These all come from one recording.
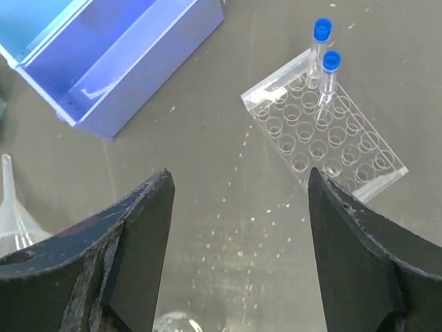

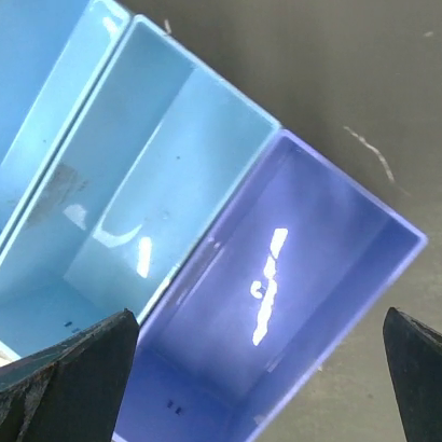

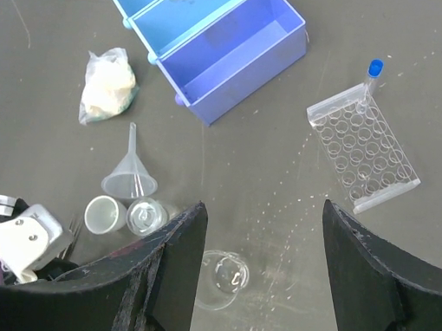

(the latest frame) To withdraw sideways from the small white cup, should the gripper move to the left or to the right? right
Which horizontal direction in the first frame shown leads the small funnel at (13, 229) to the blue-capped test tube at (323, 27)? right
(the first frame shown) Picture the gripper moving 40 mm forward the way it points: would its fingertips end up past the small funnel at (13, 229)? no
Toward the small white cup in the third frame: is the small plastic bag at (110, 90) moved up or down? down
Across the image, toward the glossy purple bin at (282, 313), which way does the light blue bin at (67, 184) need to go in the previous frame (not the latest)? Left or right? right
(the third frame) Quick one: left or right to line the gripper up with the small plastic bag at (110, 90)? left
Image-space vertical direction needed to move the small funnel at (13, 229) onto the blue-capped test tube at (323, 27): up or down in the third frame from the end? up
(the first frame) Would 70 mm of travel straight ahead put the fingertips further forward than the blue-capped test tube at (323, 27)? no
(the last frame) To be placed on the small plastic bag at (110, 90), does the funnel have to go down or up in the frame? up
